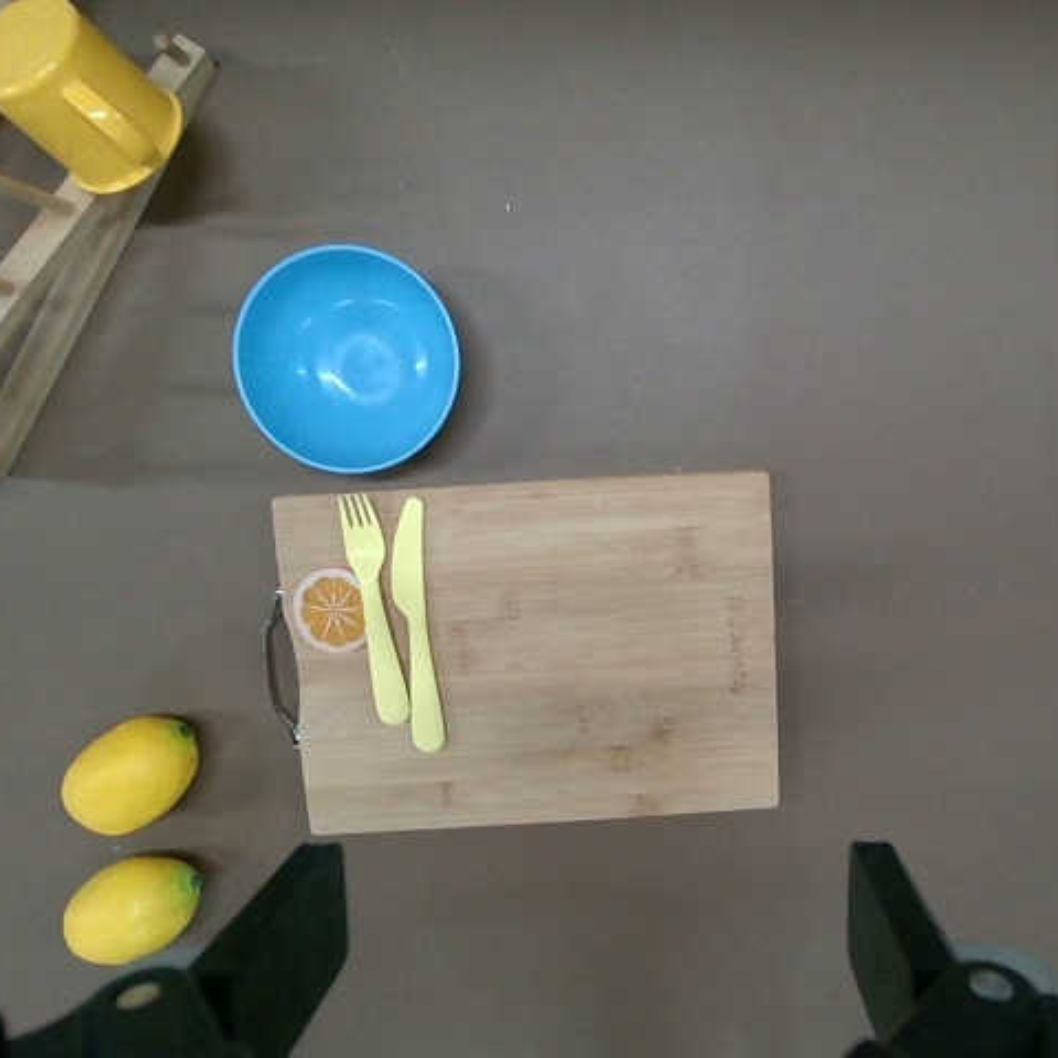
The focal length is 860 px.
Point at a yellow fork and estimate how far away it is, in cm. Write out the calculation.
Pixel: (364, 541)
Edges: (356, 495), (394, 723)
Apparent size = √((394 − 356)² + (723 − 495)²) = 231 px
Physical size ≈ 15.6 cm
Distance = focal length × physical size / apparent size = 860 × 15.6 / 231 = 58.1 cm
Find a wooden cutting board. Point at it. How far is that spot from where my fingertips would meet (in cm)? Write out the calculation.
Where the fingertips would meet: pixel (599, 861), depth ≈ 16.4 cm
Wooden cutting board: pixel (605, 605), depth ≈ 57.4 cm
Forward = object depth − fingertip depth = 57.4 − 16.4 = 41.0 cm
Right of the fingertips ≈ -2.2 cm
Down from the fingertips ≈ -1.8 cm
Straight-line distance = √(forward² + right² + down²) = √(41.0² + (-2.2)² + (-1.8)²) = 41.1 cm
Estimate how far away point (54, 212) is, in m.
0.492
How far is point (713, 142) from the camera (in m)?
0.551
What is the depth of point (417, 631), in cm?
57.1
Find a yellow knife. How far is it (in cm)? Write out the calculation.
Pixel: (408, 552)
Edges: (403, 506), (427, 750)
Apparent size = √((427 − 403)² + (750 − 506)²) = 245 px
Physical size ≈ 16.6 cm
Distance = focal length × physical size / apparent size = 860 × 16.6 / 245 = 58.3 cm
